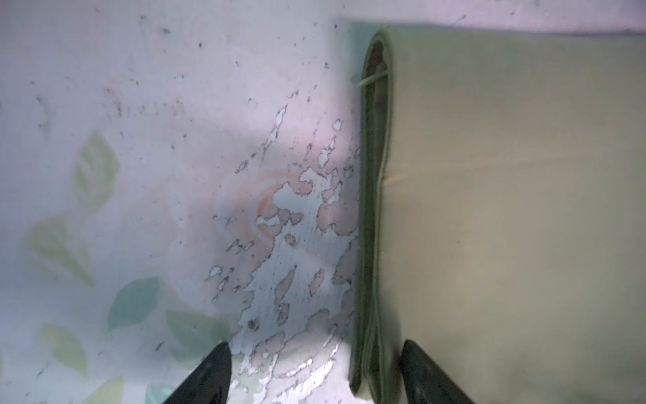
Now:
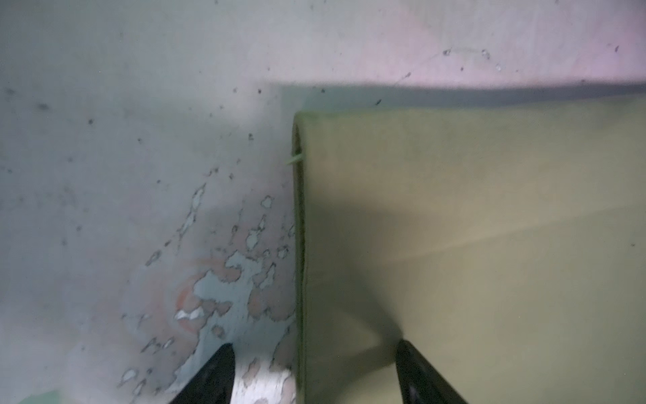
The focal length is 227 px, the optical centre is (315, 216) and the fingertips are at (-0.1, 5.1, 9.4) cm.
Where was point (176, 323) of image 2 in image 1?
[256, 227]
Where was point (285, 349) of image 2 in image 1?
[347, 263]
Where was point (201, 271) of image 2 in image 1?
[279, 183]
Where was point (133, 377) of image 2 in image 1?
[218, 274]
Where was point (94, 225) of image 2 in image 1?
[196, 134]
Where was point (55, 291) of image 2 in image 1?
[162, 188]
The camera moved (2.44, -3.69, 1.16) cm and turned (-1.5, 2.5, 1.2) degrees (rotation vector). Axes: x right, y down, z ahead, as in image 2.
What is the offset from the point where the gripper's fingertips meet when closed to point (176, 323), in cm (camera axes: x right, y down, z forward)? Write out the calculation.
Same point in image 1: (256, 227)
Lens distortion: small
With the camera's turn undone = (256, 227) rotated by (1.5, -2.5, -1.2) degrees = (246, 222)
Parallax in y = 222 − 323 = -101 px
Pixels from centre = 222 − 216 = 6 px
Depth = (focal length × move down − pixels from centre × move ahead) / parallax = (227 × (-3.69) − 6 × 1.16) / (-101) = (-837.63 − 6.96) / (-101) = -844.59 / (-101) = 8.4 cm
Right of the camera ≈ -5.2 cm
Down from the camera ≈ 3.6 cm
From the fingertips = (right, down, depth) − fingertips = (-5.2, 3.6, 8.4) − (-0.1, 5.1, 9.4) = (-5.1, -1.5, -1.0) cm
Would closing now pinch that exact spot? no
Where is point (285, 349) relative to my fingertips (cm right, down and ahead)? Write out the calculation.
Same point in image 1: (347, 263)
Lens distortion: small
With the camera's turn undone = (347, 263) rotated by (1.5, -2.5, -1.2) degrees = (338, 256)
Parallax in y = 256 − 349 = -93 px
Pixels from centre = 256 − 216 = 40 px
Depth = (focal length × move down − pixels from centre × move ahead) / parallax = (227 × (-3.69) − 40 × 1.16) / (-93) = (-837.63 − 46.4) / (-93) = -884.03 / (-93) = 9.5 cm
Right of the camera ≈ -1.3 cm
Down from the camera ≈ 5.2 cm
From the fingertips = (right, down, depth) − fingertips = (-1.3, 5.2, 9.5) − (-0.1, 5.1, 9.4) = (-1.2, 0.1, 0.1) cm
Would closing now pinch that exact spot? yes
